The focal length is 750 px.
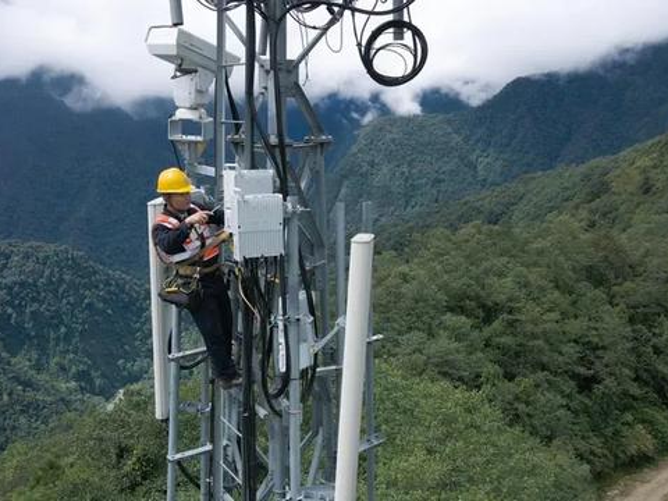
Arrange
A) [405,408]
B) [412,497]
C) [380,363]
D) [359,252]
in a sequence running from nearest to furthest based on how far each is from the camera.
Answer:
[359,252]
[412,497]
[405,408]
[380,363]

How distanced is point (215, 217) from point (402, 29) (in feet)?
7.17

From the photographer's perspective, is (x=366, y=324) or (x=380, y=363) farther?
(x=380, y=363)

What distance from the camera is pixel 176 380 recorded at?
22.3ft

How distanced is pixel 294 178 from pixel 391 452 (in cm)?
1660

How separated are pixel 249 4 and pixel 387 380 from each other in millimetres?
20553

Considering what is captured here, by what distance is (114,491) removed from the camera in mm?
22225

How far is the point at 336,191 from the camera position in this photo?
6776 millimetres

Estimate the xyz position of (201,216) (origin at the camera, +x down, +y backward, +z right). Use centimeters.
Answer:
(-29, -628, -112)

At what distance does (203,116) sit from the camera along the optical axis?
6.38 m

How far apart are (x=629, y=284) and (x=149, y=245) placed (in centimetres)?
4083

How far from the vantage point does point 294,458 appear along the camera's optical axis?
5949mm

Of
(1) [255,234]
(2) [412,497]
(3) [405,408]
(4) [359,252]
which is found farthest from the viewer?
(3) [405,408]

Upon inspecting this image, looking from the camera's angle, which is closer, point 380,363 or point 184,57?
point 184,57

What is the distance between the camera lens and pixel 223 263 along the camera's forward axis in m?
6.59

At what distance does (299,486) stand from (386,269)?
38.3 m

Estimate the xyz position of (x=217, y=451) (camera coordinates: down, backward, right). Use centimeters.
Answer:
(183, -682, -106)

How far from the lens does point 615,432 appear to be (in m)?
35.2

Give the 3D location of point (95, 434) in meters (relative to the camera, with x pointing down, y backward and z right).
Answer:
(6.17, -24.84, -7.98)

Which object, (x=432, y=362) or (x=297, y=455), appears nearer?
(x=297, y=455)

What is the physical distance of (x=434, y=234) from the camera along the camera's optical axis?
5392 centimetres

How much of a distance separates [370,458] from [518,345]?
2941cm

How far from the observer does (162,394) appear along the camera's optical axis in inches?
270
